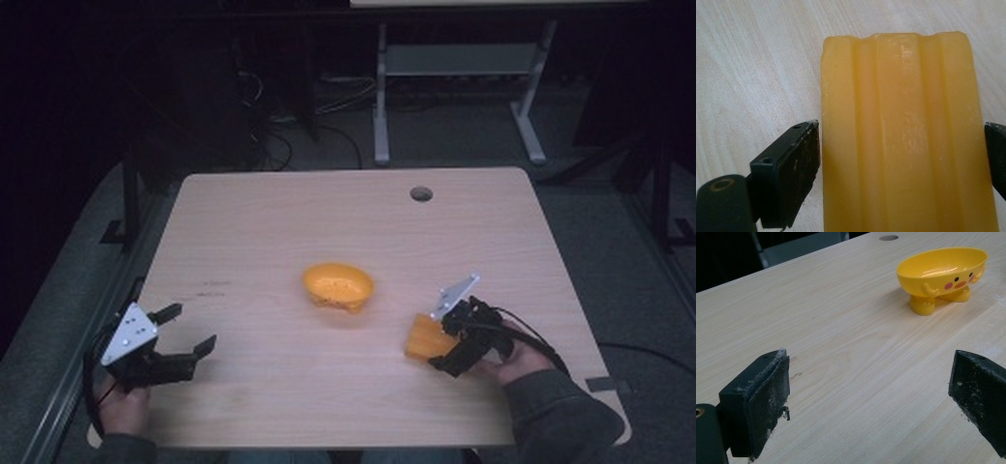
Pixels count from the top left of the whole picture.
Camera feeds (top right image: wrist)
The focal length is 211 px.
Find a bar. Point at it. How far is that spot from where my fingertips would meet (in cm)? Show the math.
Where the fingertips would meet: pixel (895, 132), depth ~ 11.2 cm
Bar: pixel (901, 127), depth ~ 7.9 cm
Ahead = object depth - fingertip depth = 7.9 - 11.2 = -3.3 cm
Right of the fingertips ~ 0.0 cm
Down from the fingertips ~ -0.4 cm
Total distance = sqrt(ahead**2 + right**2 + down**2) = sqrt((-3.3)**2 + 0.0**2 + (-0.4)**2) = 3.3 cm
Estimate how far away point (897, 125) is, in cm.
7.9
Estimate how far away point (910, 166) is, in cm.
7.7
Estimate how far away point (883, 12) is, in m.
0.132
